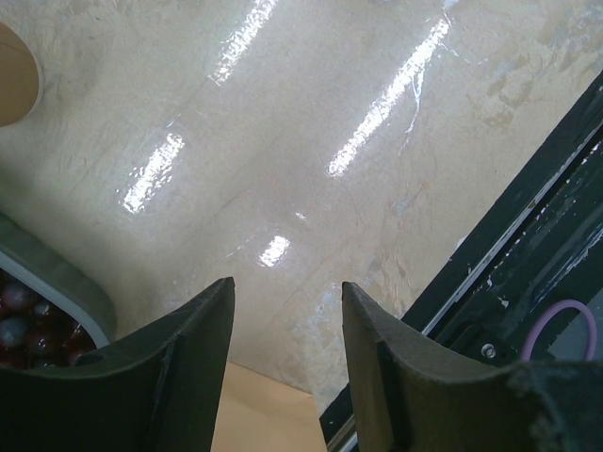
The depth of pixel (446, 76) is 28 cm.
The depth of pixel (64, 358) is 24 cm.
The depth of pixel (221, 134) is 27 cm.
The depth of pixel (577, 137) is 31 cm.
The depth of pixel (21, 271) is 21 cm.
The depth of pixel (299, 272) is 31 cm.
